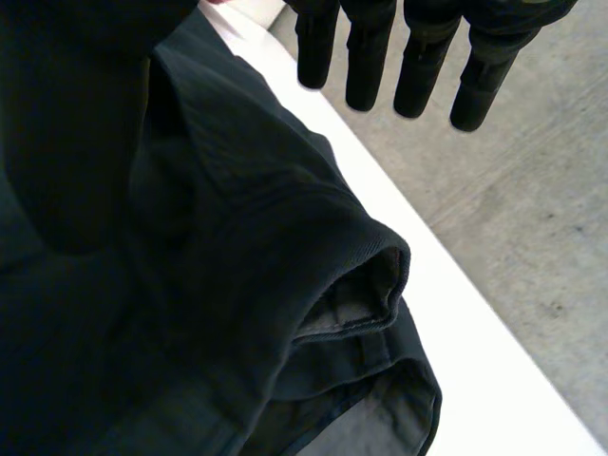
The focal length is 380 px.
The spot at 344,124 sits 73.0 centimetres from the camera.
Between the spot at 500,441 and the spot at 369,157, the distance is 48.1 centimetres.
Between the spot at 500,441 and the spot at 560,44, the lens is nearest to the spot at 500,441.
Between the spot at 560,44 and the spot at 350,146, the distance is 33.6 centimetres.
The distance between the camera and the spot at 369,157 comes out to 69.1 centimetres.
